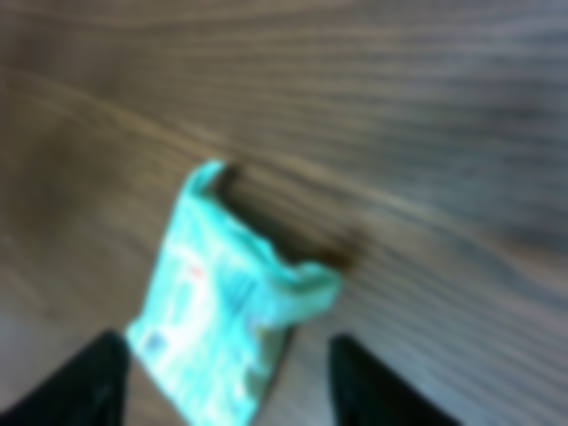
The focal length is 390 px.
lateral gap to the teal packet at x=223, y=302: 5mm to the left
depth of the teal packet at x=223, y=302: 145mm
